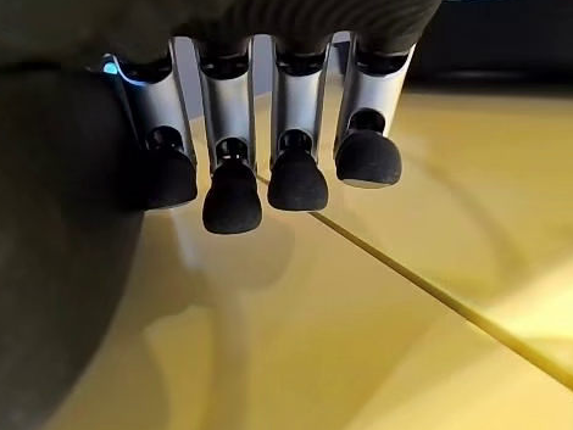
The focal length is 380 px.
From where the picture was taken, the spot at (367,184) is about 10.3 cm away.
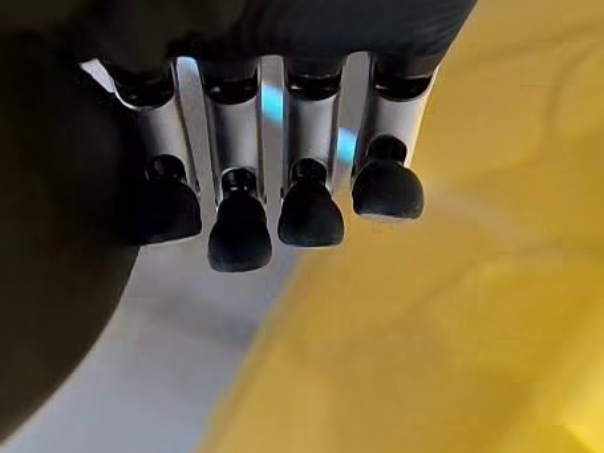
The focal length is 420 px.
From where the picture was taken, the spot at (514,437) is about 19.7 cm away.
